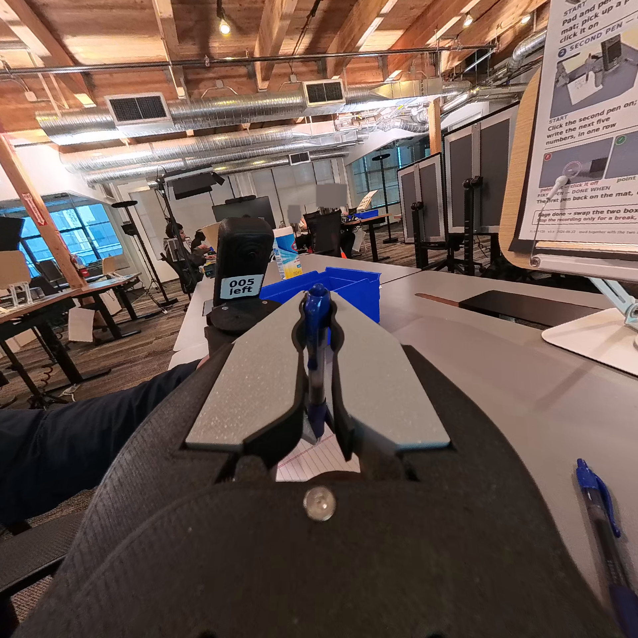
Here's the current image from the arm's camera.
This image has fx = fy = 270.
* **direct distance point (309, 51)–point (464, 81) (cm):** 290
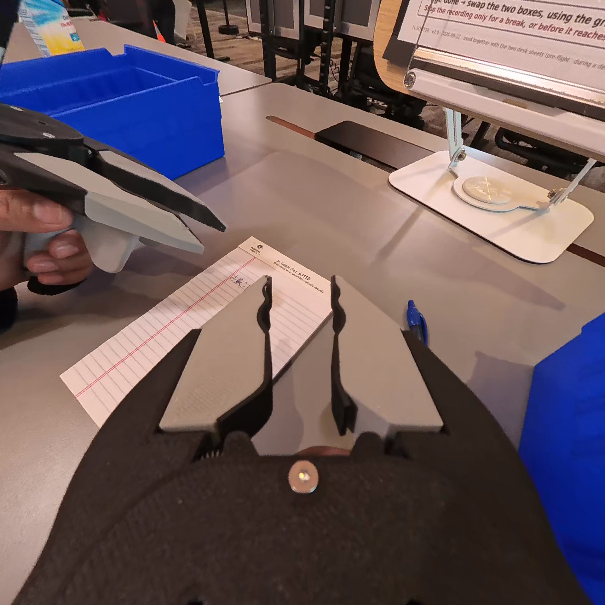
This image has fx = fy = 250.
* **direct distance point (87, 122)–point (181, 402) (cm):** 32
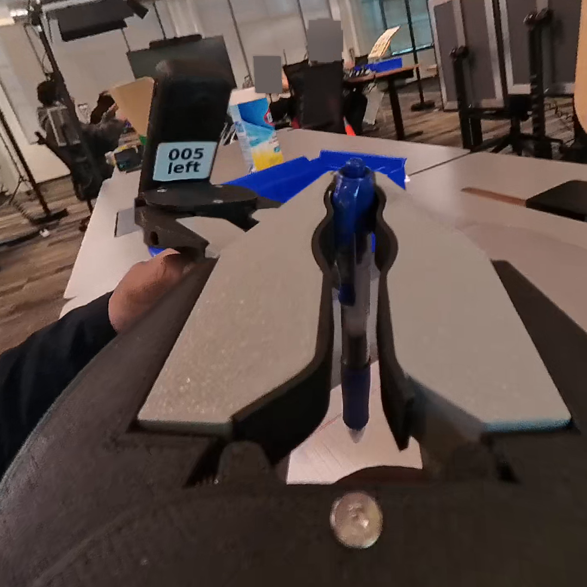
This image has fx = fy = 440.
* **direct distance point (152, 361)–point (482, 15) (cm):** 117
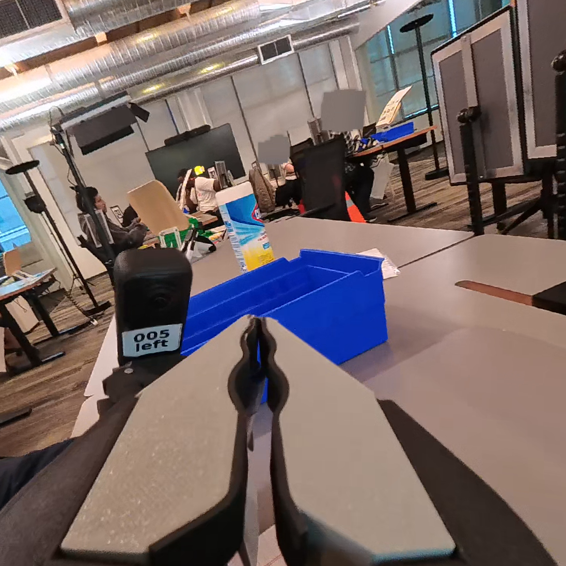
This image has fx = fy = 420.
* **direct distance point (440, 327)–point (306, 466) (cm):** 47
